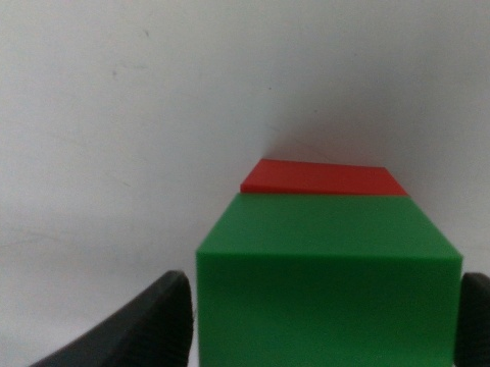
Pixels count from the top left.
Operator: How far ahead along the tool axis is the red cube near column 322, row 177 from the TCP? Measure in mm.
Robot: 54 millimetres
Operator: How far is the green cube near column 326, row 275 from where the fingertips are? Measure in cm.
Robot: 2.1 centimetres
